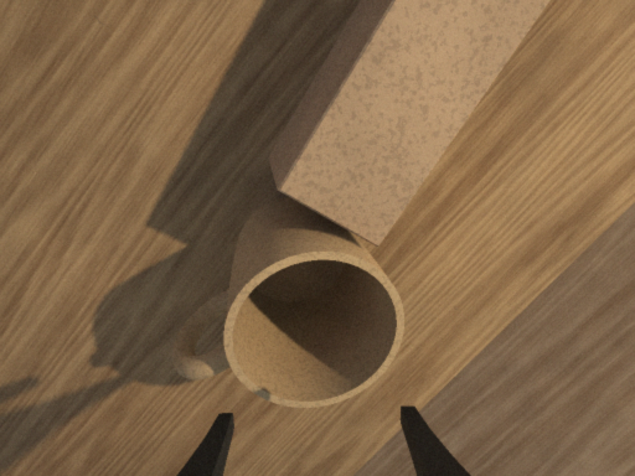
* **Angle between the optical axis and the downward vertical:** 23°
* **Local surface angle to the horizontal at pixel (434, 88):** 0°
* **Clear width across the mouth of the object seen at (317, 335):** 6.4 centimeters
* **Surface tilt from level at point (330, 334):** 88°
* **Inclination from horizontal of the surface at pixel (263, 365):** 89°
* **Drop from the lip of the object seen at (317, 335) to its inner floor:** 7.8 centimeters
